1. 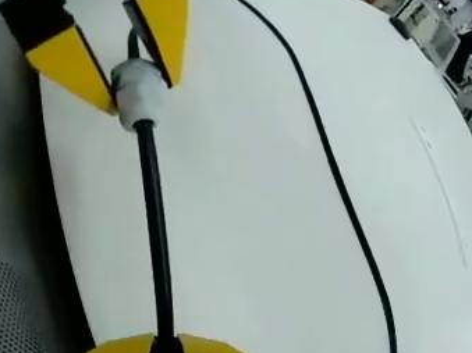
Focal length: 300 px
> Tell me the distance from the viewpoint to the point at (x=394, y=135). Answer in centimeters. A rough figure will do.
42
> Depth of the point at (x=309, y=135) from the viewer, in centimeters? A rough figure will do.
31
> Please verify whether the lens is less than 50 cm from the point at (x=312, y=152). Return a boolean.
true
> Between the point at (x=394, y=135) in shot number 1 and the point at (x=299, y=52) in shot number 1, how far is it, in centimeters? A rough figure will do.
19
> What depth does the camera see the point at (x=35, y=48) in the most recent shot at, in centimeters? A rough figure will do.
7
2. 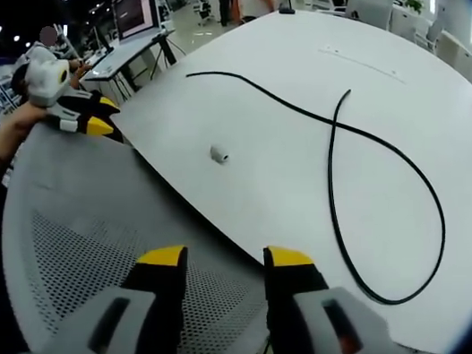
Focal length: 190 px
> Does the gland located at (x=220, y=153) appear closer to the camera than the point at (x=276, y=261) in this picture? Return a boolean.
false
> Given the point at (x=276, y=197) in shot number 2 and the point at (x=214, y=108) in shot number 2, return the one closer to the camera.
point at (x=276, y=197) in shot number 2
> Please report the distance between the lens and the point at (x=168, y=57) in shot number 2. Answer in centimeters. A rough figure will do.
67
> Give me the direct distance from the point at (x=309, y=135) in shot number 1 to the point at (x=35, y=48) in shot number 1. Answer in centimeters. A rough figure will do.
28
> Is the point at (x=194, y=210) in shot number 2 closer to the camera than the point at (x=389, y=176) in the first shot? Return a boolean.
true
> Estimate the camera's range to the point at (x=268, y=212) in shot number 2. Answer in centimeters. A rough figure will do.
25
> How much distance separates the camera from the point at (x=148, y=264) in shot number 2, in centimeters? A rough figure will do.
8
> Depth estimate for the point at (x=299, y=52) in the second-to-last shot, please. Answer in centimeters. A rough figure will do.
39
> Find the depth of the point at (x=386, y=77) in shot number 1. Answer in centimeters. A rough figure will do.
52
